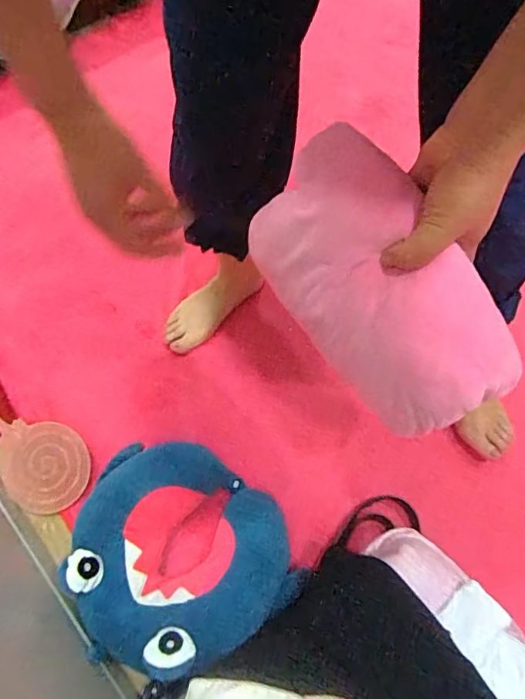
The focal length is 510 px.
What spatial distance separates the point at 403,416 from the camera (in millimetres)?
445

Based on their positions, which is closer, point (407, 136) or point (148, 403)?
point (148, 403)

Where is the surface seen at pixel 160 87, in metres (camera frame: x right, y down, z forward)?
(-0.269, -0.688, 1.346)

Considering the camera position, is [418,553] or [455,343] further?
[418,553]

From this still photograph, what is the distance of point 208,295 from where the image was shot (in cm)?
94.6

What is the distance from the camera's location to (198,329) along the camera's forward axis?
3.066 ft

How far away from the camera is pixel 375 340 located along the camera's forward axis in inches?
17.02

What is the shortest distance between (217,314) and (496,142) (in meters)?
0.651

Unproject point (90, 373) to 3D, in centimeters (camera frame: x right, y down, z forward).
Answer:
(-30.9, 4.2, 92.2)

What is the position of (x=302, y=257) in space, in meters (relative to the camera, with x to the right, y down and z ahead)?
(0.035, -0.082, 0.455)

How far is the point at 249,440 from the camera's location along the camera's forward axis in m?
0.887

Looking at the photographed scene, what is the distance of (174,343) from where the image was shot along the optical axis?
0.929 m

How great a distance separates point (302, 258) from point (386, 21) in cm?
105.6

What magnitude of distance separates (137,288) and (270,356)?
298 millimetres

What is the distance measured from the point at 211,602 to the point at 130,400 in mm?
363

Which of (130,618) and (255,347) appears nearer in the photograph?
(130,618)

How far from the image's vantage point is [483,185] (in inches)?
13.86

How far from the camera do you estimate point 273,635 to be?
69.1 centimetres

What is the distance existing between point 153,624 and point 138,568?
0.075 m

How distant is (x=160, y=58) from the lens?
4.309 ft

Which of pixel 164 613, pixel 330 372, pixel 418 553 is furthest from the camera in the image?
pixel 330 372

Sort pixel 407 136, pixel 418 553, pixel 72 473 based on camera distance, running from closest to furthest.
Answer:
pixel 418 553
pixel 72 473
pixel 407 136

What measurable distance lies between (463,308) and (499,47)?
0.178 m
